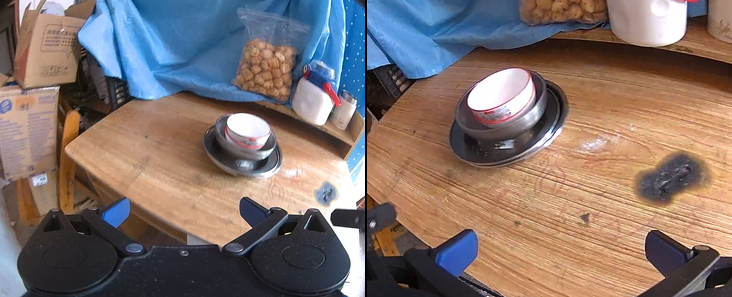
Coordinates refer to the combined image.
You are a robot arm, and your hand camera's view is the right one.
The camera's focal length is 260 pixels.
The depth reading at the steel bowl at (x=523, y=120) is 12.0in.
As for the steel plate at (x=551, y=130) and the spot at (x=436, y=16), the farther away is the spot at (x=436, y=16).
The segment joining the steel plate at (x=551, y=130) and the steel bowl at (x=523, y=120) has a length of 1.4in.
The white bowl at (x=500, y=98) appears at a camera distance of 12.2in.
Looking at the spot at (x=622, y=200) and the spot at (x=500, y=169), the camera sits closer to the spot at (x=622, y=200).
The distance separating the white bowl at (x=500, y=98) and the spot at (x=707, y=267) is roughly 11.2in.
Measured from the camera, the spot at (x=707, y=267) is 2.6in away.
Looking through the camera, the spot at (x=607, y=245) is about 9.4in away.
